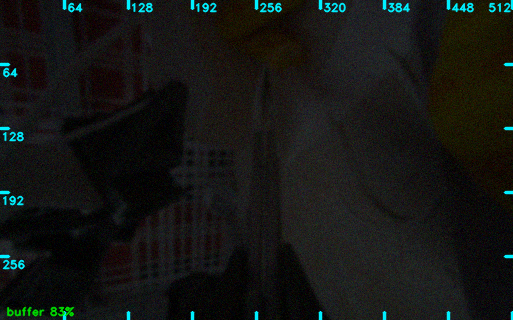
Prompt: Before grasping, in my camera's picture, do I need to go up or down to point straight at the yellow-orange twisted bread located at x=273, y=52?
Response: Up.

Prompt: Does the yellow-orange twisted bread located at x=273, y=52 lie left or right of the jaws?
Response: Right.

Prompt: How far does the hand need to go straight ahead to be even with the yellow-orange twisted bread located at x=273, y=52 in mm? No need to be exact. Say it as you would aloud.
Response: One hundred sixty-seven millimetres.

